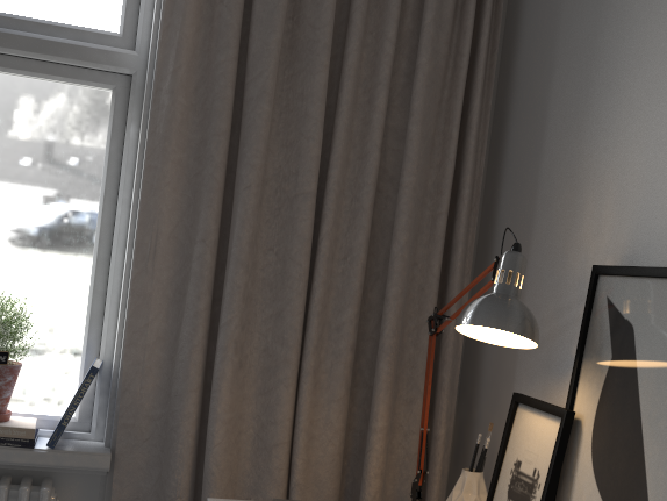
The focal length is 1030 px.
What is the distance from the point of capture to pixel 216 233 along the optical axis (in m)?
2.48

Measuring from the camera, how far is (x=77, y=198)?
2649 millimetres

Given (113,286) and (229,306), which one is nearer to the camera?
(229,306)

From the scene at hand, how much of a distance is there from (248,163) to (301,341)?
0.45 metres

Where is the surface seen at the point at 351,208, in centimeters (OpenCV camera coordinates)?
(5, -10, 258)

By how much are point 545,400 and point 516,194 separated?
56cm

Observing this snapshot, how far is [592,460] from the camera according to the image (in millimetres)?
1847

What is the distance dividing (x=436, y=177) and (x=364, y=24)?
42 centimetres

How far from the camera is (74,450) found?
2.46 m

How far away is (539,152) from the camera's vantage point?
2.44 metres

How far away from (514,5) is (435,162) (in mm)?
480

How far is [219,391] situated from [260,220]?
426 millimetres

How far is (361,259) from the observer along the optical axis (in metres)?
2.55

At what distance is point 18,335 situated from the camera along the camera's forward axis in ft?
7.98

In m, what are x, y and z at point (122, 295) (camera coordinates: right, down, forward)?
(-0.52, 0.11, 2.55)

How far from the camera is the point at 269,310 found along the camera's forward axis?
8.27 ft

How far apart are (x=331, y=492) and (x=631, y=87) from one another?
120 cm

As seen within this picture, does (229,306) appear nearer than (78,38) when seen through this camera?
Yes

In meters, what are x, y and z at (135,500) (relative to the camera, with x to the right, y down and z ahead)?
(-0.48, 0.61, 2.49)

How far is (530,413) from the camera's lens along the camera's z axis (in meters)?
2.09
